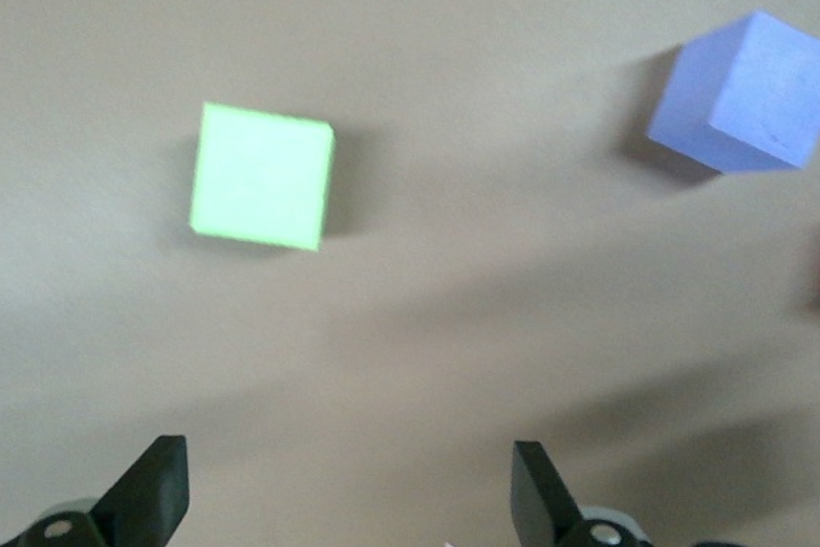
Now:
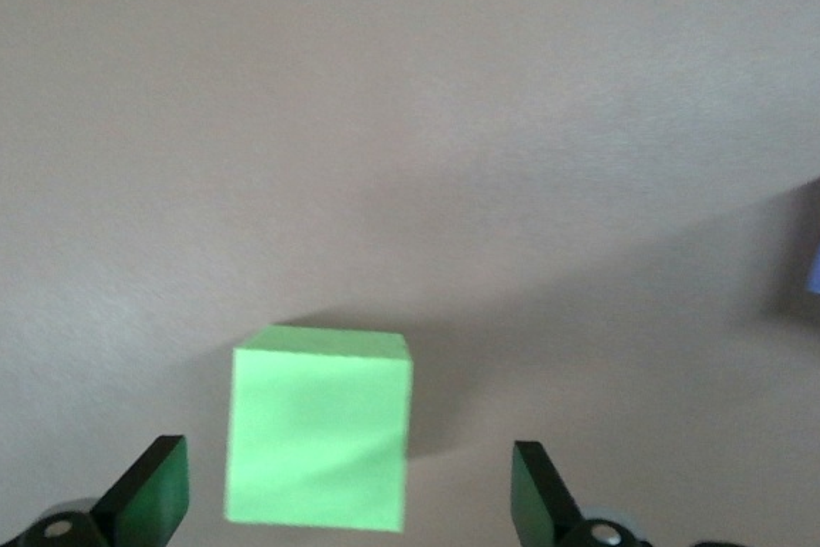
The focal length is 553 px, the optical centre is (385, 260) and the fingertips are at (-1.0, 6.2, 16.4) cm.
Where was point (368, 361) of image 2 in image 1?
[302, 126]
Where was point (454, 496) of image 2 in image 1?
[366, 270]
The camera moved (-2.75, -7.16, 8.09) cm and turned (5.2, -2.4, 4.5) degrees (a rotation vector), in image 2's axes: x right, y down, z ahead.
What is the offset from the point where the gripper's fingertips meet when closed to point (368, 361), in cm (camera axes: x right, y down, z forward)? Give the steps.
Match in image 1: (302, 126)
Lens distortion: small
With the camera's turn undone = (302, 126) rotated by (-5.2, 2.4, -4.5) degrees = (319, 185)
Shift in y = 185 − 361 = -176 px
Pixels from centre = 185 − 260 = -75 px
Depth = (focal length × move down − pixels from centre × move ahead) ÷ shift = (553 × (-7.16) − (-75) × 8.09) ÷ (-176) = (-3959.48 − (-606.75)) ÷ (-176) = -3352.73 ÷ (-176) = 19.0 cm
Right of the camera = (x − centre x) × depth ÷ focal length = (368 − 385) × 19.0 ÷ 553 = -0.6 cm
Down from the camera = (y − centre y) × depth ÷ focal length = (361 − 260) × 19.0 ÷ 553 = 3.5 cm
Offset = (right, down, depth) − fingertips = (-0.6, 3.5, 19.0) − (-1.0, 6.2, 16.4) = (0.4, -2.7, 2.6) cm
Is that point where the fingertips would close? no
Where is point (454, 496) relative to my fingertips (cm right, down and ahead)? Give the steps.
Match in image 1: (366, 270)
Lens distortion: small
With the camera's turn undone = (366, 270) rotated by (-5.2, 2.4, -4.5) degrees = (392, 321)
Shift in y = 321 − 496 = -175 px
Pixels from centre = 321 − 260 = 61 px
Depth = (focal length × move down − pixels from centre × move ahead) ÷ shift = (553 × (-7.16) − 61 × 8.09) ÷ (-175) = (-3959.48 − 493.49) ÷ (-175) = -4452.97 ÷ (-175) = 25.4 cm
Right of the camera = (x − centre x) × depth ÷ focal length = (454 − 385) × 25.4 ÷ 553 = 3.2 cm
Down from the camera = (y − centre y) × depth ÷ focal length = (496 − 260) × 25.4 ÷ 553 = 10.8 cm
Offset = (right, down, depth) − fingertips = (3.2, 10.8, 25.4) − (-1.0, 6.2, 16.4) = (4.2, 4.6, 9.0) cm
Is that point where the fingertips would close? no
